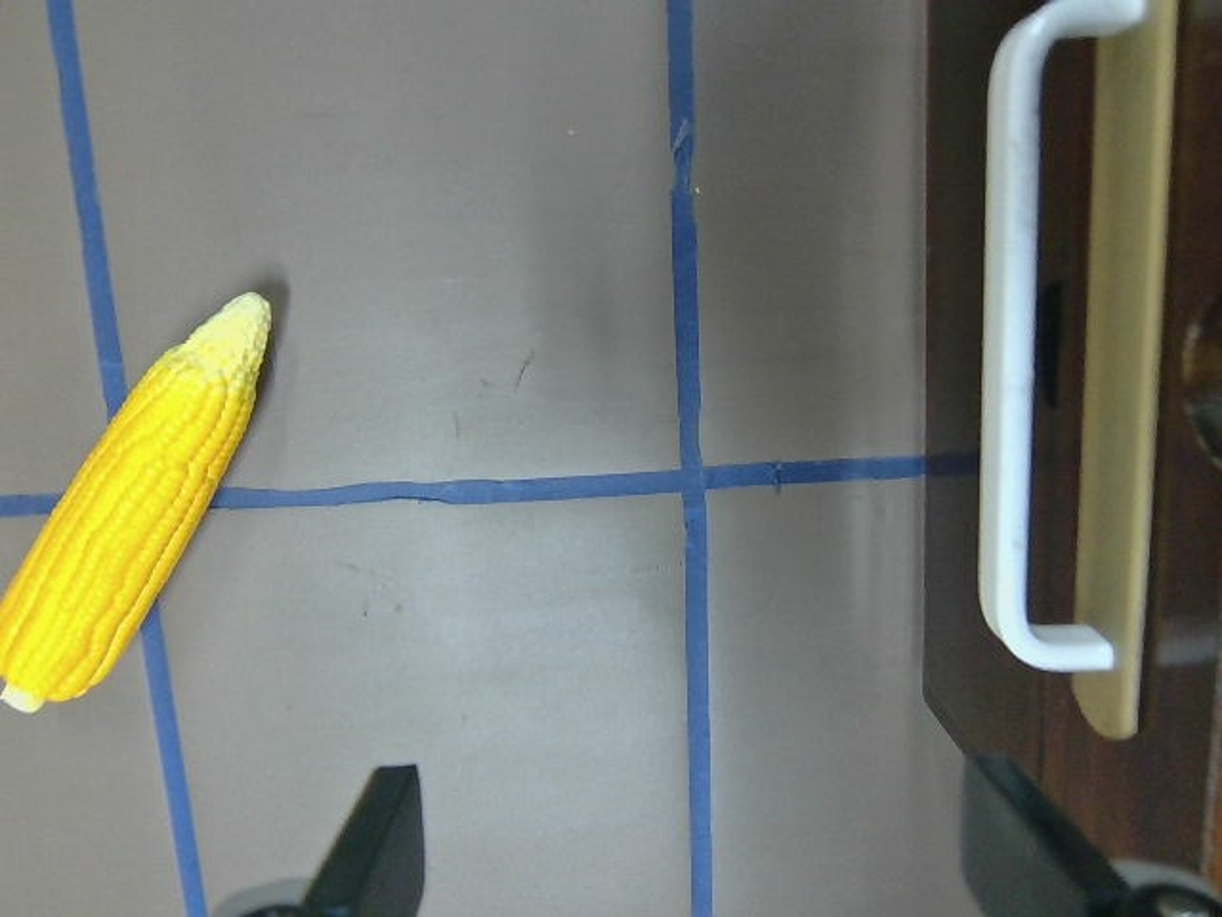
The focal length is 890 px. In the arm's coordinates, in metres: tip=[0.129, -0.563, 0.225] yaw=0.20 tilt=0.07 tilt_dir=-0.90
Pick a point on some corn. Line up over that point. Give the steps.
Corn: at (104, 554)
Going straight down, the gripper lands at: (632, 502)
Gap right in the picture: about -0.205 m
Gap up in the picture: about -0.004 m
Picture right, in the arm's axes = (cos(yaw), sin(yaw)) = (cos(0.20), sin(0.20)) = (0.980, 0.199)
Picture up, in the arm's axes = (-sin(yaw), cos(yaw)) = (-0.199, 0.980)
Move = gap right * picture right + gap up * picture up = -0.205 * (0.980, 0.199) + (-0.004) * (-0.199, 0.980) = (-0.200, -0.045) m
Target = tip + move = (0.129, -0.563) + (-0.200, -0.045) = (-0.071, -0.608) m
Length of the move = sqrt((-0.200)^2 + (-0.045)^2) = 0.205 m
Lined up to begin with (within 0.02 m)? 0.205 >= 0.02, so no
